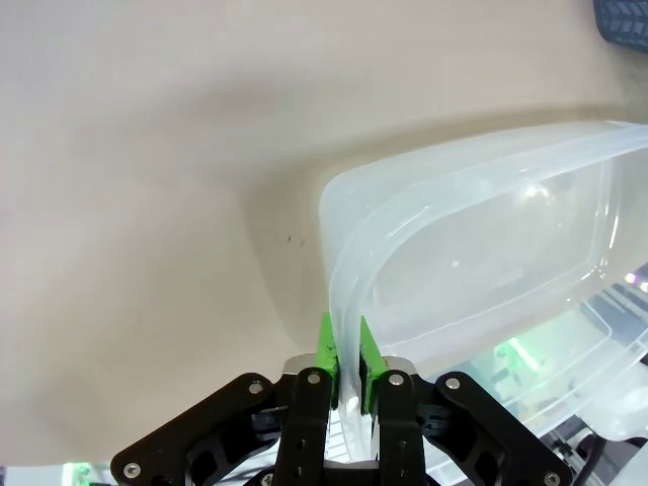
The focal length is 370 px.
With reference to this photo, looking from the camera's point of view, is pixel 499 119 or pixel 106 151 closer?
pixel 106 151

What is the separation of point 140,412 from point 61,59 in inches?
9.41

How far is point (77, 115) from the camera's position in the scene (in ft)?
0.489

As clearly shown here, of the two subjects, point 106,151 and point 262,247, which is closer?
point 106,151

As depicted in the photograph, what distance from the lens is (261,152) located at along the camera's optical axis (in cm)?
18.5

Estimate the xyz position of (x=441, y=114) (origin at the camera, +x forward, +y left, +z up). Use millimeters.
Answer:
(203, -71, 80)

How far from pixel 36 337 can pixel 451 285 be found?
28.9cm

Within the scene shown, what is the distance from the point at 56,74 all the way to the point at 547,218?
337 mm

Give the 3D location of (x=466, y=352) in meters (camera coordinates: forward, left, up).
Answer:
(0.279, -0.117, -0.086)

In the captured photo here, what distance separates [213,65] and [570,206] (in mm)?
279

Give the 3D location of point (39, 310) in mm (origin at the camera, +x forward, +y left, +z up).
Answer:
(181, 179, -39)

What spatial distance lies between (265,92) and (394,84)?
0.071 meters

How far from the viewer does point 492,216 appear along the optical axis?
9.07 inches

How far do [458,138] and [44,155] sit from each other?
241mm

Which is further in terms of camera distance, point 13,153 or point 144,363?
point 144,363

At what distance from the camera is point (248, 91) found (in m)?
0.171

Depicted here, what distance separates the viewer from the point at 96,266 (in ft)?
0.599

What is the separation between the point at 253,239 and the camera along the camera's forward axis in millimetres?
203

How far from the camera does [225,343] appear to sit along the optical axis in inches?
8.88

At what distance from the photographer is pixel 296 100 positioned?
0.587ft

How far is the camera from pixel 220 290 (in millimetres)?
210
